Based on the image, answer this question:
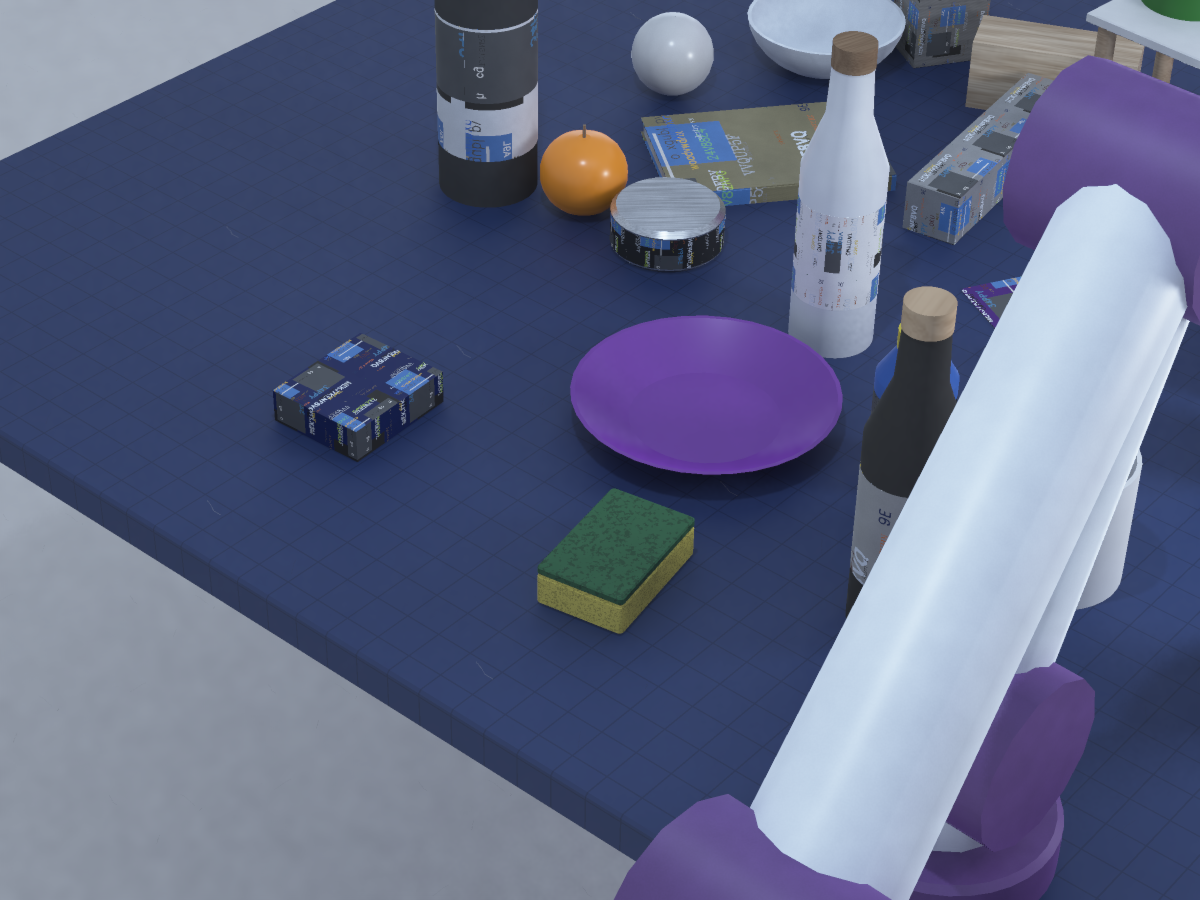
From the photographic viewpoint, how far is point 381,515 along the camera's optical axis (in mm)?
1610

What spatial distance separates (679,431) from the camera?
5.513 feet

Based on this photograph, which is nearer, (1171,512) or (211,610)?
(1171,512)

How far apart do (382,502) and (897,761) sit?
637 millimetres

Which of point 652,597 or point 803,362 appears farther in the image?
point 803,362

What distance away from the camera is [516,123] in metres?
1.876

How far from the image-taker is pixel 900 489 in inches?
56.84

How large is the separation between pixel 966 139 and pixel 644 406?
393 millimetres

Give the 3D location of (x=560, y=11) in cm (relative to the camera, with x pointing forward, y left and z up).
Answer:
(217.1, 3.4, 37.8)

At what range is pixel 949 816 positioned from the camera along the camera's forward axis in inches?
50.78

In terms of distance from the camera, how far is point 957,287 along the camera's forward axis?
72.19 inches

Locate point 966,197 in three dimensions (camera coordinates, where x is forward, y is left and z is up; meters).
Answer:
(1.866, -0.272, 0.187)

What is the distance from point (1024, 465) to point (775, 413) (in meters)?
0.588

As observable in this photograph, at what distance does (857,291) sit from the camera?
1.729 meters

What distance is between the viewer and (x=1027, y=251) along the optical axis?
187.4cm

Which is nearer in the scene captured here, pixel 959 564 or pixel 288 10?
pixel 959 564

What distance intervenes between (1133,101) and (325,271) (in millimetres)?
780
